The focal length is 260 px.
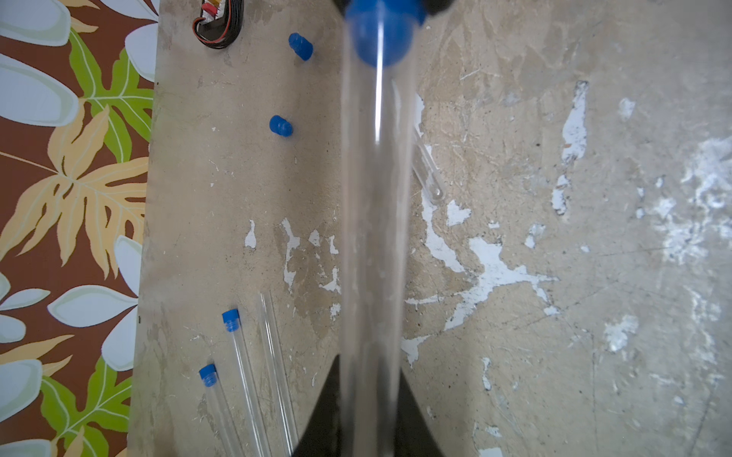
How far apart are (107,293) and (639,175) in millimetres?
676

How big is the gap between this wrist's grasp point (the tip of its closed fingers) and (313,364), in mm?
161

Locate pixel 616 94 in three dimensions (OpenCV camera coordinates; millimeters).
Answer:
(131, -64, 133)

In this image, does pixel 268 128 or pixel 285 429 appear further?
pixel 268 128

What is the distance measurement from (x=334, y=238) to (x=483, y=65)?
16.2 centimetres

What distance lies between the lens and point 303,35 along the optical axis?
0.261 metres

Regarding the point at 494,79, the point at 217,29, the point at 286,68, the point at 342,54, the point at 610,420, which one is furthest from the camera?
the point at 217,29

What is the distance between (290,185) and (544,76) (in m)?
0.216

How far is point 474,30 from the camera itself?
0.172 m

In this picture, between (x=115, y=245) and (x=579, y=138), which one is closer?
(x=579, y=138)

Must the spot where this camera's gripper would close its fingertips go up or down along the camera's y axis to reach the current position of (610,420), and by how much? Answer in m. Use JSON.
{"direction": "down", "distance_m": 0.041}

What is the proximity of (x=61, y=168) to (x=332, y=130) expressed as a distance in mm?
467

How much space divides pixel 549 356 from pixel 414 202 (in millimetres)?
116

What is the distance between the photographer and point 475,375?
0.162 m

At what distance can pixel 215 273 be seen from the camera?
328mm

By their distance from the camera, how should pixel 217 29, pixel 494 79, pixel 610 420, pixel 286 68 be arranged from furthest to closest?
1. pixel 217 29
2. pixel 286 68
3. pixel 494 79
4. pixel 610 420

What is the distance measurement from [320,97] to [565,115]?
7.61 inches

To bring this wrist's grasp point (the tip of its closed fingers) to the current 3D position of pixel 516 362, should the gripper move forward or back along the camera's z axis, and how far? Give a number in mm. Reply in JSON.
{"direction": "forward", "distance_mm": 56}

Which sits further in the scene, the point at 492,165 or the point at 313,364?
the point at 313,364

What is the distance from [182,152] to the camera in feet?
1.301

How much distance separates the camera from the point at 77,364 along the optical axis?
41.5 cm

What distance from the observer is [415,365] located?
0.183 metres

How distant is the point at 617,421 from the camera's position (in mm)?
127

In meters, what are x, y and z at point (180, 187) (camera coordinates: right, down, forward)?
(-0.281, -0.054, 0.392)

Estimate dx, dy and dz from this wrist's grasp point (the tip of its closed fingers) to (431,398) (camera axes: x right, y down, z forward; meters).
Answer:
(0.045, 0.060, 0.081)

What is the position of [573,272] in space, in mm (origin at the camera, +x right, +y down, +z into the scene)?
(113, 24, 139)

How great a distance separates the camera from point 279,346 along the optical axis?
25.6 centimetres
